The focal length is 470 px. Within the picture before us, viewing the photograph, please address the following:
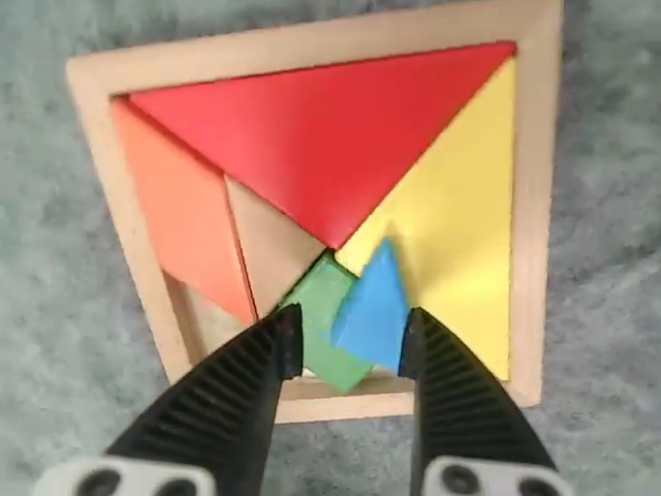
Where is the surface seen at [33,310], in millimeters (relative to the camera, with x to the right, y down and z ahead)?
(-106, 25, 171)

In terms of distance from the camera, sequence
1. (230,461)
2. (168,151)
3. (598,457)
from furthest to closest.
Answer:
(598,457)
(168,151)
(230,461)

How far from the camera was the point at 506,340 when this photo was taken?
0.15 meters

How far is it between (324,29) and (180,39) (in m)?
0.04

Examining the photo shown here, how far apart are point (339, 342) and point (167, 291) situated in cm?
5.7

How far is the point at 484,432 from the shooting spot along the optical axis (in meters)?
0.08

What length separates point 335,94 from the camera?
11.9 centimetres

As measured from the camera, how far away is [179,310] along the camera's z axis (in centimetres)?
15.3

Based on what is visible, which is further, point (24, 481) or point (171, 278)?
point (24, 481)

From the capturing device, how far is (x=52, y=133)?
0.14 metres

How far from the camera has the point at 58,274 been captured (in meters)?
0.16

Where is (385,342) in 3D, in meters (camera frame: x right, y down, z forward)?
(0.019, 0.031, 0.145)

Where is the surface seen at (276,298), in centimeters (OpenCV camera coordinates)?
(-1.5, 1.7, 14.7)

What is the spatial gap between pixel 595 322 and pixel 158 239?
14.3 cm

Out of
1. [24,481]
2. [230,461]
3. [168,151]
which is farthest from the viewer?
[24,481]

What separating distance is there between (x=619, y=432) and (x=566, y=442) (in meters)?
0.02

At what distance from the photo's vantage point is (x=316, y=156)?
0.414 ft

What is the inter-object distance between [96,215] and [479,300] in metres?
0.12

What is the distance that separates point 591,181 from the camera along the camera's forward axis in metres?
0.14

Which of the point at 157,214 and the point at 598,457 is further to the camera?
the point at 598,457

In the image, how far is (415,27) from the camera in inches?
4.42

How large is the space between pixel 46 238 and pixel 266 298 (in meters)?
0.08

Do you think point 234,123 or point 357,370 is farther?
point 357,370
